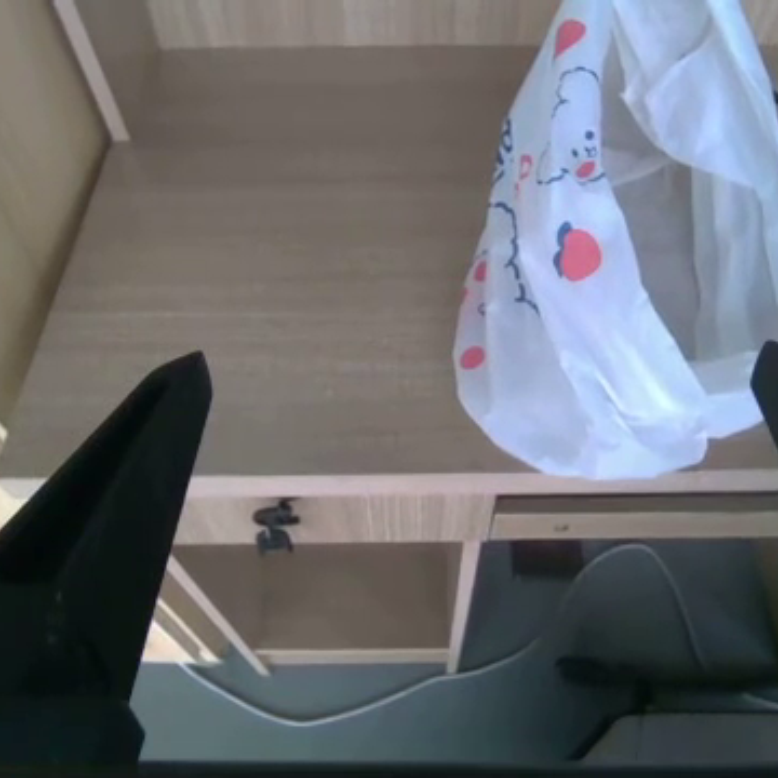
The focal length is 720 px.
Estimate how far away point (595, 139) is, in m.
0.386
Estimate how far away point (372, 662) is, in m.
1.069
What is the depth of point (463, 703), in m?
1.052
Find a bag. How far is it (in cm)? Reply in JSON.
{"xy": [586, 282], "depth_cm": 36.8}
